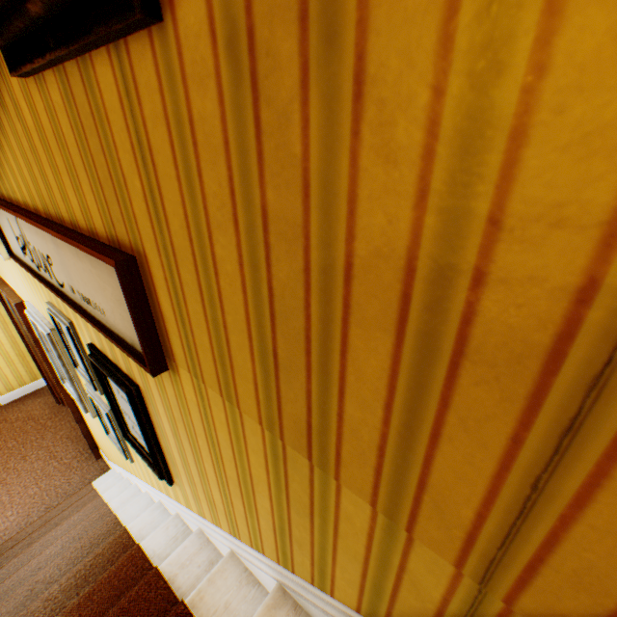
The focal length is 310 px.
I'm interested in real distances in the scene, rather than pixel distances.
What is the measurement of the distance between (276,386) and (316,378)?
0.14 metres

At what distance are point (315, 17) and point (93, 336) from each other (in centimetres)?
187

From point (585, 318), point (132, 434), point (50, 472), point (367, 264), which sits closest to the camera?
point (585, 318)

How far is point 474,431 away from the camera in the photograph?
40 centimetres

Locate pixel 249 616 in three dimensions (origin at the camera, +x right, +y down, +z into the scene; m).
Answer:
(-0.25, 1.29, 1.29)

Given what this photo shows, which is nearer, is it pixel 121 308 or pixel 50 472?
pixel 121 308

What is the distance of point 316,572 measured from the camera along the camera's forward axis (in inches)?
37.1

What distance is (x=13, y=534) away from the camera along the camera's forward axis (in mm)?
3455

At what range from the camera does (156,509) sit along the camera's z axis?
2.34m

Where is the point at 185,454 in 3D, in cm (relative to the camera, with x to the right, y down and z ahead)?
(-56, 66, 140)

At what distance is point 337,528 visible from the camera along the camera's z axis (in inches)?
29.4

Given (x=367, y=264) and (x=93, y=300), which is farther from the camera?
(x=93, y=300)

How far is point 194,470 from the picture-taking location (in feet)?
4.65

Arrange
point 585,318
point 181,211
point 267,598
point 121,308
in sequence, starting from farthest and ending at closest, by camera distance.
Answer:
point 267,598
point 121,308
point 181,211
point 585,318

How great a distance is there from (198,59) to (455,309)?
509 millimetres

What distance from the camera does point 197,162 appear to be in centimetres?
55

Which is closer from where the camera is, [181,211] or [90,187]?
[181,211]

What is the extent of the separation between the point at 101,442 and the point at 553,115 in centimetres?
481

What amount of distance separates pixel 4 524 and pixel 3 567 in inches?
53.4

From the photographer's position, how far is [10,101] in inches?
41.9

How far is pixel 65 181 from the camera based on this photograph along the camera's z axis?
1.02 meters

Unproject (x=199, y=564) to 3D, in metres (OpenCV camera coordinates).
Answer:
(-0.58, 1.37, 1.65)

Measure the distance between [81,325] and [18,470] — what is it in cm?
405
